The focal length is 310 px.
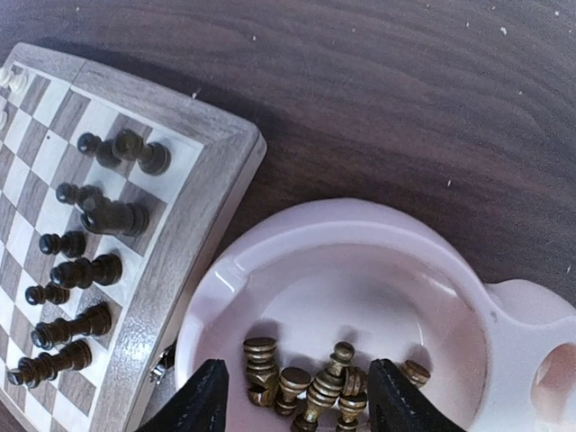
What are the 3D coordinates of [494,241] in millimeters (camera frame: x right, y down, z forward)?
(116, 16, 148)

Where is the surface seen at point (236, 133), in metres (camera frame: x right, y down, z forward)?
(-0.027, -0.039, 0.142)

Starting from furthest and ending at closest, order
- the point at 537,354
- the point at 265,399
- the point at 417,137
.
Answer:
the point at 417,137 > the point at 265,399 > the point at 537,354

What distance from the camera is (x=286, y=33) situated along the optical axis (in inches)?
6.80

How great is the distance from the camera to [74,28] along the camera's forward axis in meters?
0.20

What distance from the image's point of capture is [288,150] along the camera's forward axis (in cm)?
16.4

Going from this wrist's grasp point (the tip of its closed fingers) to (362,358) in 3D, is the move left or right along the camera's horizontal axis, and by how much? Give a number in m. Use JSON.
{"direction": "right", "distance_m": 0.035}

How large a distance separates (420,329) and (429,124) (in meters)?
0.11

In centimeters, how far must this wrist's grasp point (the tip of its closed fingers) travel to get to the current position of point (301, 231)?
5.1

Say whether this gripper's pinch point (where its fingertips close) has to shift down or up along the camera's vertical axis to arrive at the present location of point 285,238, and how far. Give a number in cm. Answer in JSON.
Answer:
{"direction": "up", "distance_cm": 4.6}

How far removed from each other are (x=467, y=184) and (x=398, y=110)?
5.8cm

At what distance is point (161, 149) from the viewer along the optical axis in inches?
5.41

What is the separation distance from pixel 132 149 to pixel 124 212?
29 millimetres

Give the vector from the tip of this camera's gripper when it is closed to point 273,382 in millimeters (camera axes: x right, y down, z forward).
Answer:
(-11, 31, 48)

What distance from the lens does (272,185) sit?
163mm

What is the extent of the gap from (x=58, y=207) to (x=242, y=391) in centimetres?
15.2

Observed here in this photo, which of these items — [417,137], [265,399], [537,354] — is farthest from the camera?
[417,137]

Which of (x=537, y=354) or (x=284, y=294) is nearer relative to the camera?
(x=537, y=354)

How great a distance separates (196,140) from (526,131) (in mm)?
199

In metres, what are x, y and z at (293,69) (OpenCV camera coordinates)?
(0.001, -0.086, 0.169)

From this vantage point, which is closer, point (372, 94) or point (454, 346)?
point (454, 346)

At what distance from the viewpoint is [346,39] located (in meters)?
0.17

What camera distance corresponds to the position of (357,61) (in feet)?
0.55

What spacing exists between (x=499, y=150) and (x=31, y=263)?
1.002ft

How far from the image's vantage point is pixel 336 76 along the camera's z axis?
0.546 ft

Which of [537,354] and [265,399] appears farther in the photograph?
[265,399]

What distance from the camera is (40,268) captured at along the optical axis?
0.15 metres
